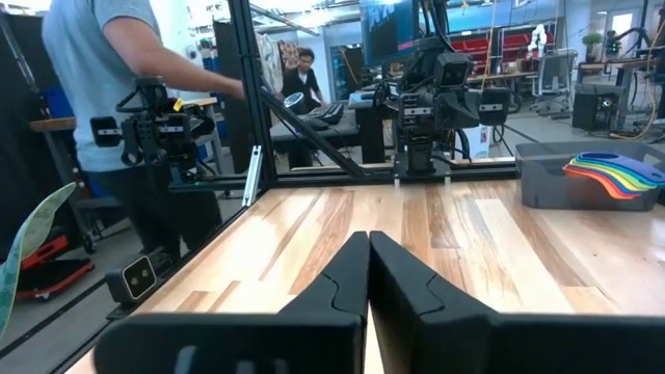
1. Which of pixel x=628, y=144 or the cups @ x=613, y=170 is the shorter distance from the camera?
the cups @ x=613, y=170
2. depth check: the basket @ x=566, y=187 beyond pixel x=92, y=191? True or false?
false
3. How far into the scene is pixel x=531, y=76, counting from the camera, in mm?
approximately 4608 millimetres
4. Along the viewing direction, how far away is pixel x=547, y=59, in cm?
approximately 451.8 centimetres
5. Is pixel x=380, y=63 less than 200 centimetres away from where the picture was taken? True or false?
true
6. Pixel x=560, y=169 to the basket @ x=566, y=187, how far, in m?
approximately 0.041 metres
